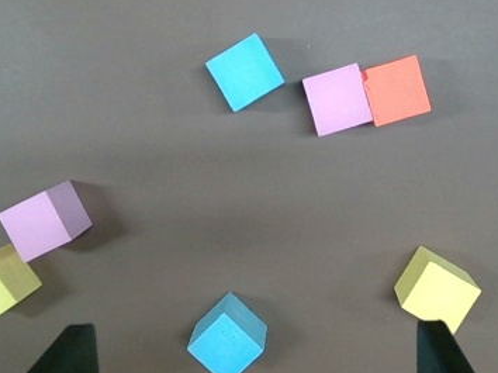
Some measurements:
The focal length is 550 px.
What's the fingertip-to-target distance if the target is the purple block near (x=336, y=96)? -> 16 in
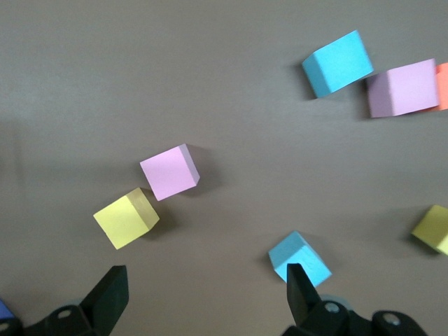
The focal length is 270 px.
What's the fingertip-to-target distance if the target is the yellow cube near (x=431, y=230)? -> 16 in
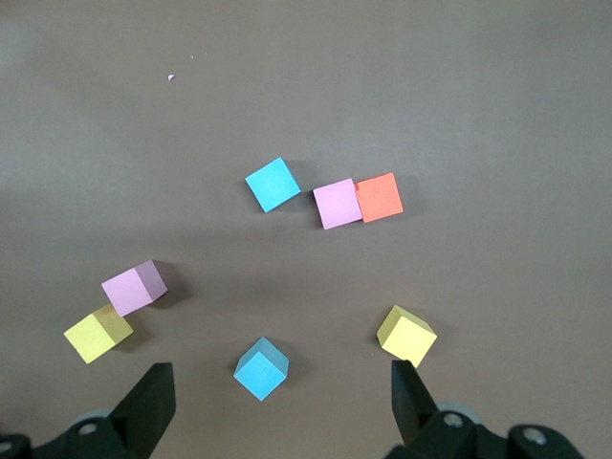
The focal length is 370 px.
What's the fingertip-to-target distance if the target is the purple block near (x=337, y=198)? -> 16 in
